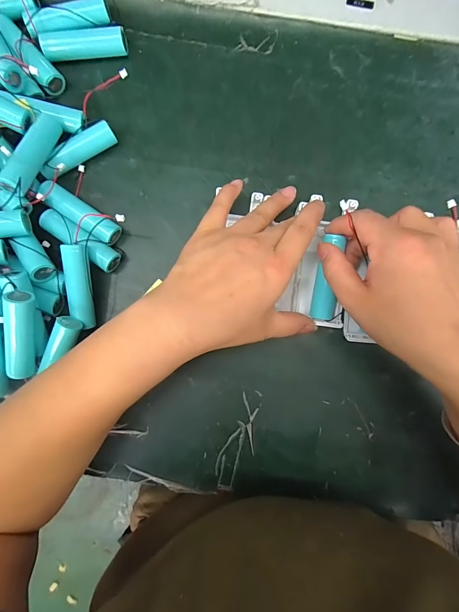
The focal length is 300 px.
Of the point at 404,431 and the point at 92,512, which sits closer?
the point at 404,431

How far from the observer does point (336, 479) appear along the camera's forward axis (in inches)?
9.95

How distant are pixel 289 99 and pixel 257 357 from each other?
22.3cm

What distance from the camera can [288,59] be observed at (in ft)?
0.846

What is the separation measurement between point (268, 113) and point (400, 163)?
121 millimetres

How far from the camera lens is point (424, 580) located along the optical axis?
15.9 cm

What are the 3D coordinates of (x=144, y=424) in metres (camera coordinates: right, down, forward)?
(-0.070, 0.098, 0.250)

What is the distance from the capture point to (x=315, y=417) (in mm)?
254

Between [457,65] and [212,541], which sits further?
[457,65]

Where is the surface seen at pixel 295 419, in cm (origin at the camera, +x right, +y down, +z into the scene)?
(5.5, 9.5, 25.4)

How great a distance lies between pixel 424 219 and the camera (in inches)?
8.08

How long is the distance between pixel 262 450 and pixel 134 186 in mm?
247

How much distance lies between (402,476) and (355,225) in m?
0.215

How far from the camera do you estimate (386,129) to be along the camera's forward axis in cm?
26.0

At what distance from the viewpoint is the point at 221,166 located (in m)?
0.258

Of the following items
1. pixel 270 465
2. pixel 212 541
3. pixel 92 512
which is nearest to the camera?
pixel 212 541

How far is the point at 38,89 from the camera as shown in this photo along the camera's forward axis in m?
0.243

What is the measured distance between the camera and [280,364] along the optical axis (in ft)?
0.840

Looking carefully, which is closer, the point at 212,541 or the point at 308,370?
the point at 212,541

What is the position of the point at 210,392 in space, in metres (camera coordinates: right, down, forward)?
(-0.016, 0.072, 0.253)

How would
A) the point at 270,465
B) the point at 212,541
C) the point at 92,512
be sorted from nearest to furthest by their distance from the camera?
the point at 212,541 < the point at 270,465 < the point at 92,512

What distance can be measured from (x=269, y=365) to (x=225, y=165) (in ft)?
0.571

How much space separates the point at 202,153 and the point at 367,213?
146 mm
